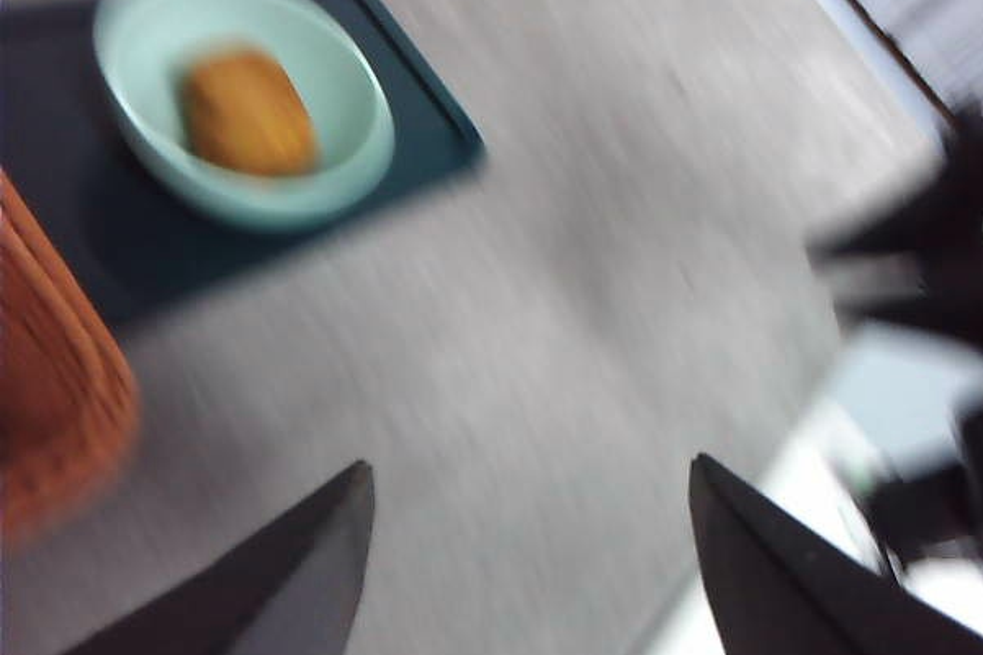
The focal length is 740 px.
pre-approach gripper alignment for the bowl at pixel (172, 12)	6.8 inches left; 3.0 inches up
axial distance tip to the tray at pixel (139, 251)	8.3 inches
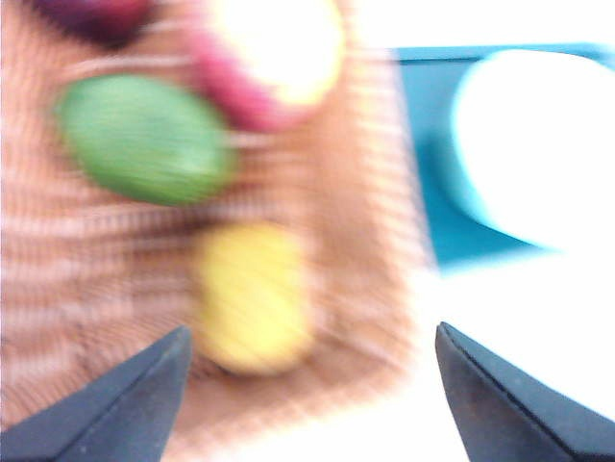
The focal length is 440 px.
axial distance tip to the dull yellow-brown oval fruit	2.6 inches
